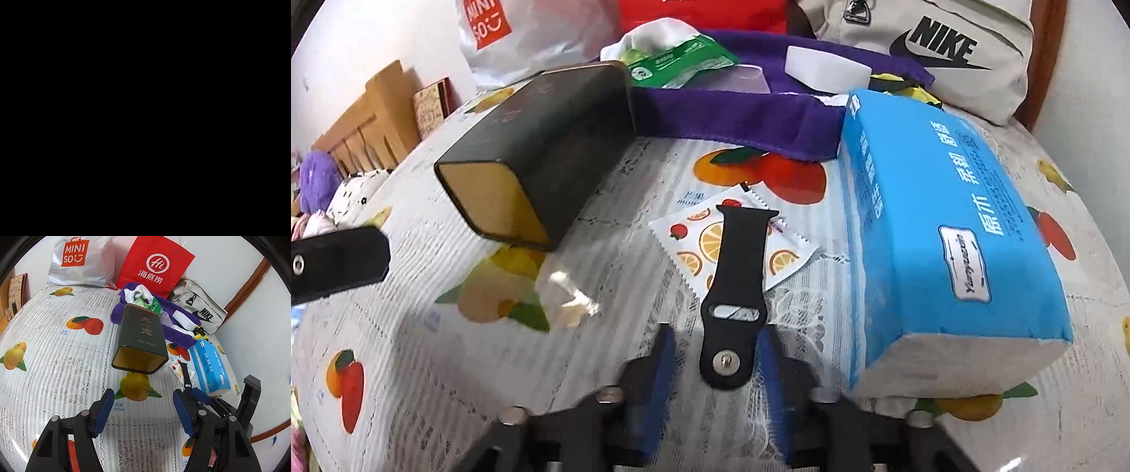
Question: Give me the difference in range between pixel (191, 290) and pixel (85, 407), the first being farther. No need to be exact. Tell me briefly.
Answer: Estimated 254 mm.

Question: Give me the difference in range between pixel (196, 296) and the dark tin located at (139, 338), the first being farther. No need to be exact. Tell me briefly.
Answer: Estimated 236 mm.

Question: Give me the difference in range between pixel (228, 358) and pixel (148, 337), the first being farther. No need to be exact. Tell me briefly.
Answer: Estimated 443 mm.

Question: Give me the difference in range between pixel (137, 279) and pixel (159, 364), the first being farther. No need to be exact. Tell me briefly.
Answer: Estimated 159 mm.

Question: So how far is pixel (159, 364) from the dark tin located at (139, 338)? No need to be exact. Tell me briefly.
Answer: Around 54 mm, point to point.

